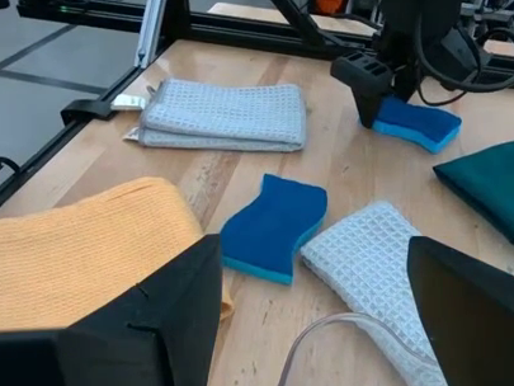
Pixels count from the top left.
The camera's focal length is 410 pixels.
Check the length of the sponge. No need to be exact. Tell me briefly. It's 9 centimeters long.
